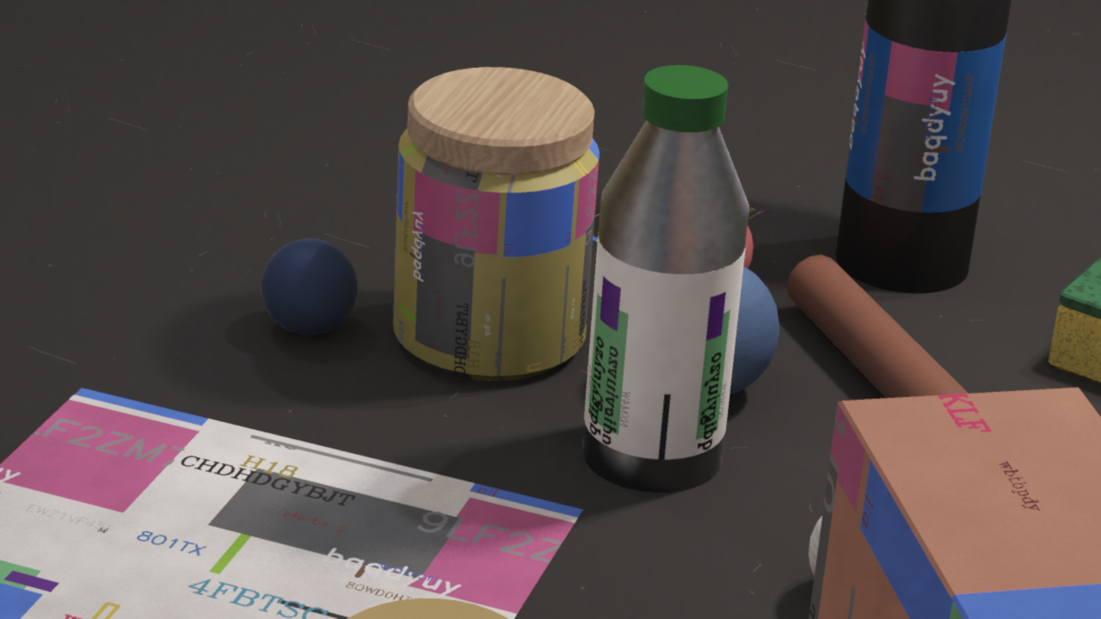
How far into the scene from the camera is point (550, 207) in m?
0.961

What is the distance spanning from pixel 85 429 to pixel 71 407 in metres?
0.017

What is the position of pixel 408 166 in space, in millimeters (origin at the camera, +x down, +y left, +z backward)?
(-56, 56, -970)

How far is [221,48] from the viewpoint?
50.40 inches

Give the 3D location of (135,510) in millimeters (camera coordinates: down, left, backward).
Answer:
(73, 152, -903)

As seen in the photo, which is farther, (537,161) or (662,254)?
(537,161)

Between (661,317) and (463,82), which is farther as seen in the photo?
(463,82)

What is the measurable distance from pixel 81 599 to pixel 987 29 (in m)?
0.446

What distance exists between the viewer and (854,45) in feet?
4.374

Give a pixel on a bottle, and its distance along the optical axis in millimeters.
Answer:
(667, 292), 892 millimeters

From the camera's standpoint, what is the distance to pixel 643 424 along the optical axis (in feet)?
3.018

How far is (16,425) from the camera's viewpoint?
0.949m

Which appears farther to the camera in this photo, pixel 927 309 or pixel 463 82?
pixel 927 309

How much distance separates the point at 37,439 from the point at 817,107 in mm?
485

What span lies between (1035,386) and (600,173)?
25.4 centimetres

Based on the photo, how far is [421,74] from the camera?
126.6cm

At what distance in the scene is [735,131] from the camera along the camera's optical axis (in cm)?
122.7

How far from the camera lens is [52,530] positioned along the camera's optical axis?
2.914 feet
